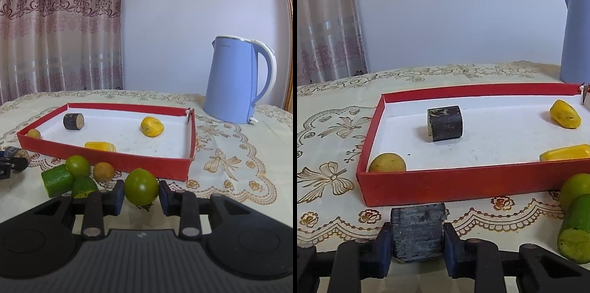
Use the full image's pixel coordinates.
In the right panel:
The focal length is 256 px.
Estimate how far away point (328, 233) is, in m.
0.185
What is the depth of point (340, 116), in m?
0.383
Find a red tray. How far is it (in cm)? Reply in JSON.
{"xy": [488, 178], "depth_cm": 18.8}
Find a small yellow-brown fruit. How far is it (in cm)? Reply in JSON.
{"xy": [387, 163], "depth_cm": 20.9}
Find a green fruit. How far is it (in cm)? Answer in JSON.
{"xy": [580, 186], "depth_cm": 15.9}
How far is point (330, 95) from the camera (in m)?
0.477
